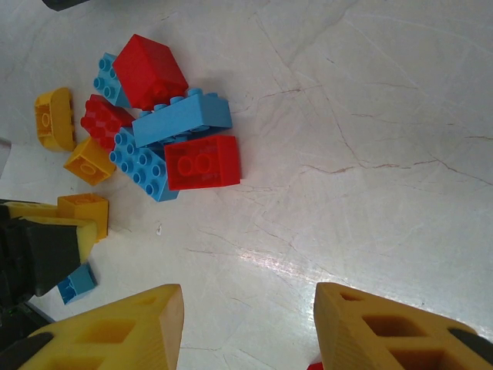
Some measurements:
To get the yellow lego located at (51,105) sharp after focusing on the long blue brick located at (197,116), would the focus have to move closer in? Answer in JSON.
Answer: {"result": "no"}
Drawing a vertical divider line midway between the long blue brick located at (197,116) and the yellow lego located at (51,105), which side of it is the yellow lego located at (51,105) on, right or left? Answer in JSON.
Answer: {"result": "left"}
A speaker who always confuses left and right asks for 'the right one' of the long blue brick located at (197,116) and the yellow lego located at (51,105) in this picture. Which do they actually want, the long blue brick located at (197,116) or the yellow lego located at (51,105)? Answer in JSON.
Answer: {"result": "the yellow lego"}
